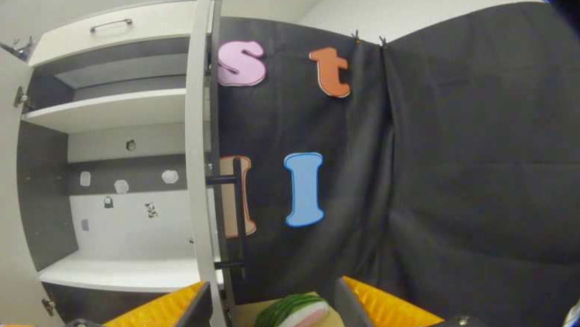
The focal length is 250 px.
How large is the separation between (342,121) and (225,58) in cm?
53.2

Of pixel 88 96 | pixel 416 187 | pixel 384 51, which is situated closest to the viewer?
pixel 88 96

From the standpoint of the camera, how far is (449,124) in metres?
0.74

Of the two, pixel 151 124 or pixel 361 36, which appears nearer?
pixel 151 124

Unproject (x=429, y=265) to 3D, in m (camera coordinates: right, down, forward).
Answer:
(0.552, 0.423, 0.733)

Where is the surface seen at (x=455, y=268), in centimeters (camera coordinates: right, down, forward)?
(61.1, 40.4, 63.0)

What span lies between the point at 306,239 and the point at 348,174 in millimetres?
327

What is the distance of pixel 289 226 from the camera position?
0.84 metres

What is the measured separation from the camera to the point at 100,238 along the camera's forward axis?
0.56m

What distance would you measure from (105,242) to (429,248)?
1158mm

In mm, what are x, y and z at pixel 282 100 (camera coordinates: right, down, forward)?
(-26, -265, 854)

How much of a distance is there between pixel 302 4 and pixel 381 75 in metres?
1.80

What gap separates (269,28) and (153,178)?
2.716 feet

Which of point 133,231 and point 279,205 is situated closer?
point 133,231

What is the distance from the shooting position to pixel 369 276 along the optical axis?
3.051ft

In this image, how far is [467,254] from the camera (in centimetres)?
60.6

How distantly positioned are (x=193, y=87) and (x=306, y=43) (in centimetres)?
90.1

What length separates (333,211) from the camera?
0.89 m

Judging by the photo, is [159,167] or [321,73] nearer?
[159,167]

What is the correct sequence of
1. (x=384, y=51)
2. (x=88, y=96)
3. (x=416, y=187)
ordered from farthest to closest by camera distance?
(x=384, y=51)
(x=416, y=187)
(x=88, y=96)

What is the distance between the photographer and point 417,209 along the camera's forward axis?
0.84 metres

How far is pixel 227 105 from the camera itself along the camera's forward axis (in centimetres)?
78.6

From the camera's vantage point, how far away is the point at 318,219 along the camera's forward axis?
871mm
